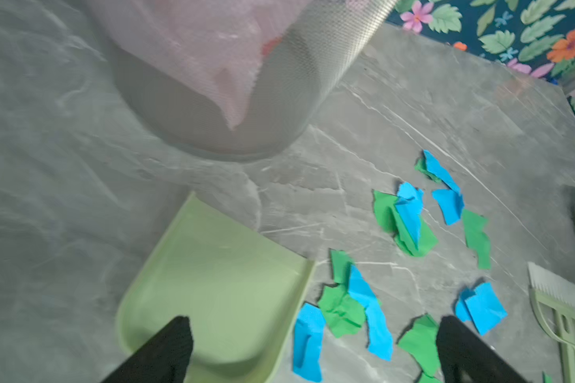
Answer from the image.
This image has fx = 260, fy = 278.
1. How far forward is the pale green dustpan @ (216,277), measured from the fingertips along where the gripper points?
about 10.8 cm
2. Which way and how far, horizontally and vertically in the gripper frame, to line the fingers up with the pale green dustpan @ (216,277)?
left 8.4 cm, down 8.3 cm
